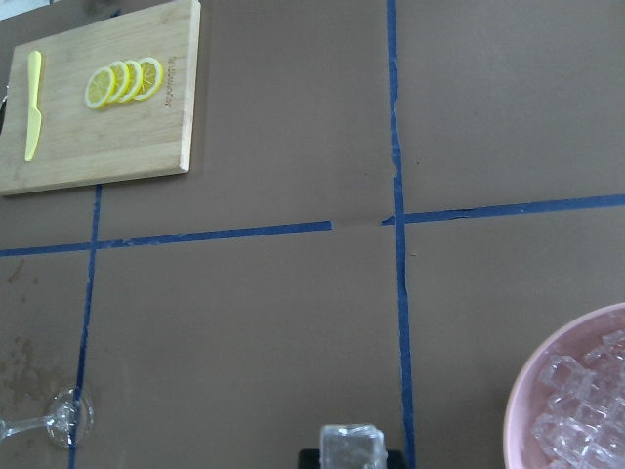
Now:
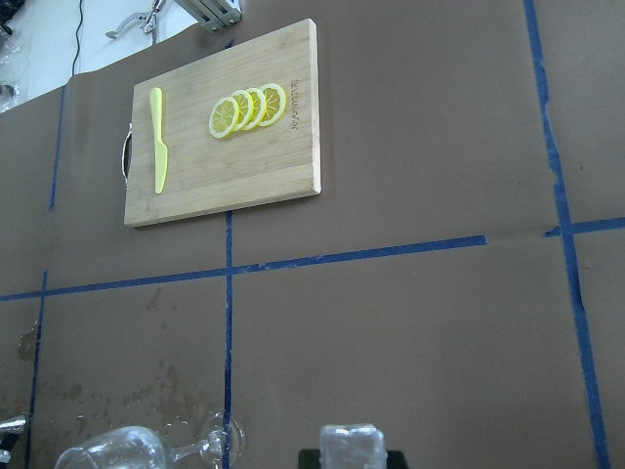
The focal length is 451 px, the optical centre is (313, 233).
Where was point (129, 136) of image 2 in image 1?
[5, 100]
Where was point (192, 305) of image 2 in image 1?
[54, 279]
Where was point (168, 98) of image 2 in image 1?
[47, 63]
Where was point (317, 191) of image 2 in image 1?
[185, 169]
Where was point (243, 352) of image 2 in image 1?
[100, 327]
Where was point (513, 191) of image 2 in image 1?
[359, 181]
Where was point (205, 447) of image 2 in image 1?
[50, 422]
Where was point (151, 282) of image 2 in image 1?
[15, 254]
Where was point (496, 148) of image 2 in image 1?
[349, 139]
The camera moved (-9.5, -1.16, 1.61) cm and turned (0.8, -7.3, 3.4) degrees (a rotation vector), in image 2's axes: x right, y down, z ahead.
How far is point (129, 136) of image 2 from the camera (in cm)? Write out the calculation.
In image 1: (5, 100)
Lens distortion: small
Corrected for the turn = (5, 100) rotated by (-0.8, 7.3, -3.4) degrees = (77, 132)
Parallax in x = 77 - 129 = -52 px
Pixels from centre = 77 - 313 = -236 px
Depth = (focal length * move right - pixels from centre * move ahead) / parallax = (451 * (-9.5) - (-236) * 1.61) / (-52) = (-4284.5 - (-379.96)) / (-52) = -3904.54 / (-52) = 75.1 cm
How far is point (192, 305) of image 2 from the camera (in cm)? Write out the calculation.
In image 1: (54, 279)
Lens distortion: small
Corrected for the turn = (54, 279) rotated by (-0.8, 7.3, -3.4) degrees = (128, 295)
Parallax in x = 128 - 192 = -64 px
Pixels from centre = 128 - 313 = -185 px
Depth = (focal length * move right - pixels from centre * move ahead) / parallax = (451 * (-9.5) - (-185) * 1.61) / (-64) = (-4284.5 - (-297.85)) / (-64) = -3986.65 / (-64) = 62.3 cm
